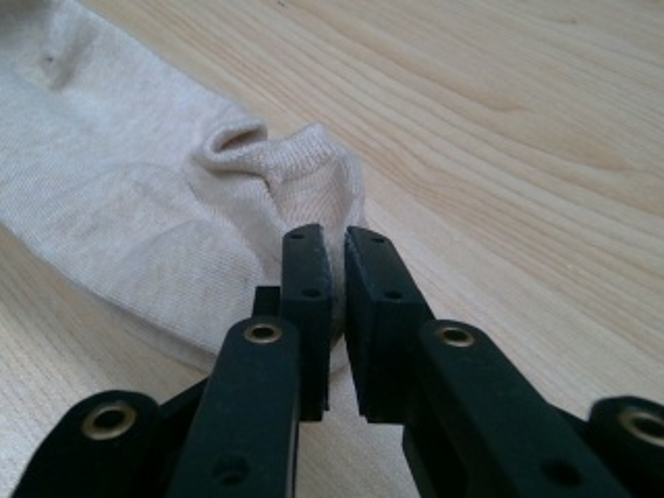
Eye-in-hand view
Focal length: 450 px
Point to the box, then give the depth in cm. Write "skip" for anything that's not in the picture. skip
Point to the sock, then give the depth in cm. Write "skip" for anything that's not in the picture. (94, 175), 12.2 centimeters
